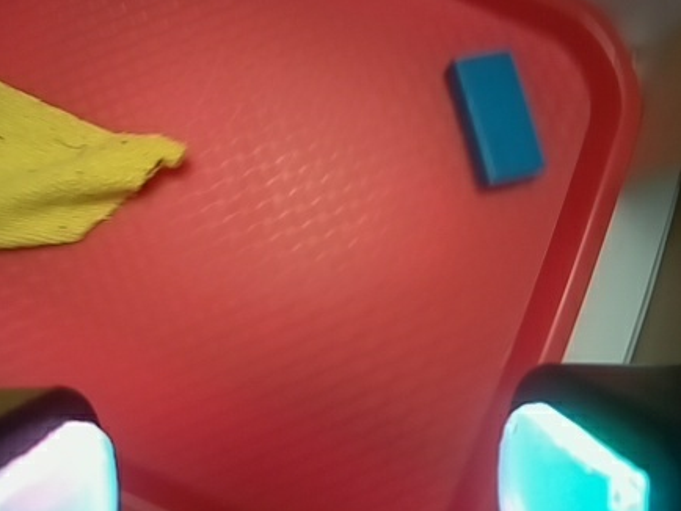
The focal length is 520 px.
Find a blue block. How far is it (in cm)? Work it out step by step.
Position in the image: (507, 155)
Edges: (478, 57), (515, 180)
Size in the image = √((515 - 478)² + (180 - 57)²) = 128 px
Real size ≈ 7.4 cm
Depth = focal length × real size / size in the image = 520 × 7.4 / 128 = 30.1 cm
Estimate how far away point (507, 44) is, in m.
0.307
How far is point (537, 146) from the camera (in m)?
0.289
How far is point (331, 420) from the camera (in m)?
0.279
